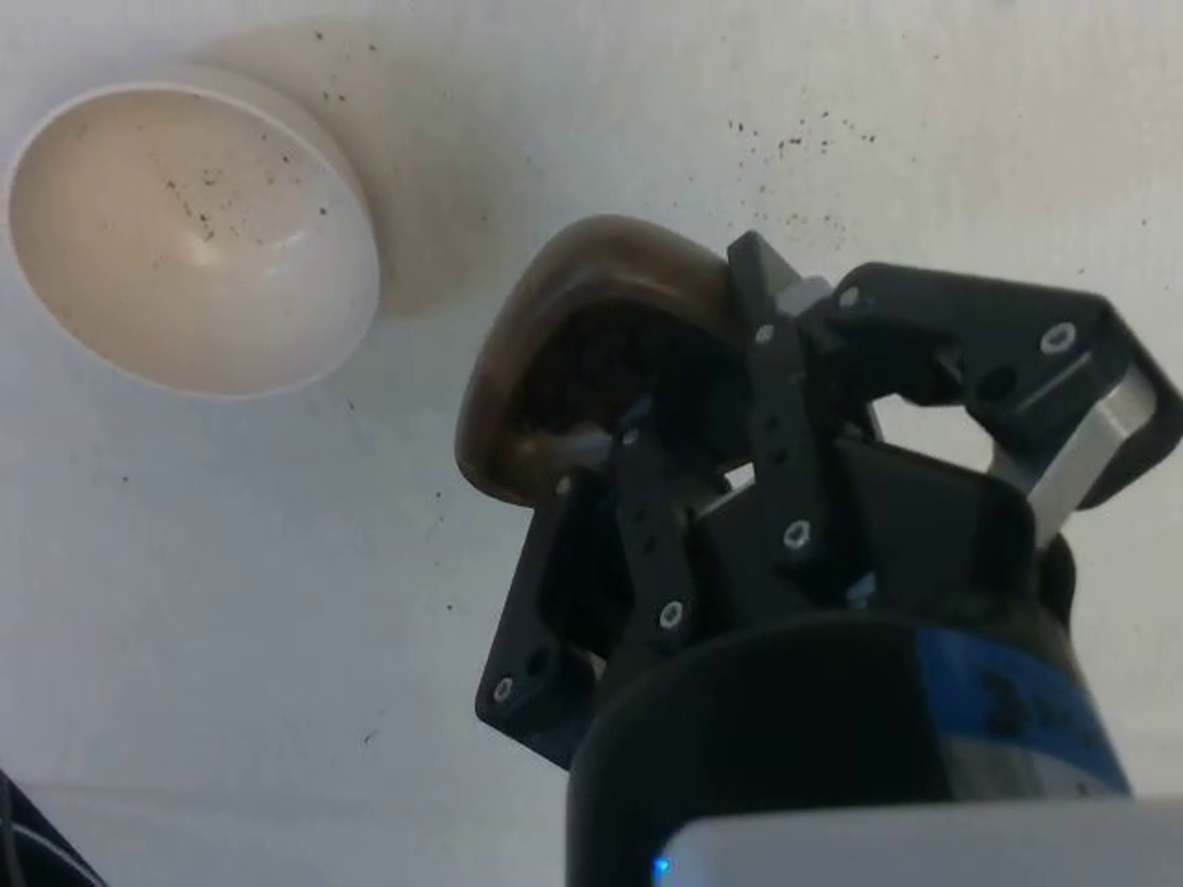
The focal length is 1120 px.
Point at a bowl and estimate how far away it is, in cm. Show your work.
Location: (191, 230)
Edge pixels: (29, 283), (360, 191)
Size in pixels = √((360 - 29)² + (283 - 191)²) = 344 px
Actual size ≈ 11.9 cm
Depth = focal length · actual size / size in pixels = 1120 · 11.9 / 344 = 38.7 cm
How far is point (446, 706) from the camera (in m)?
0.63
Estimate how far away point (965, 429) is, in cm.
49.7
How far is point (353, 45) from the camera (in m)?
0.38
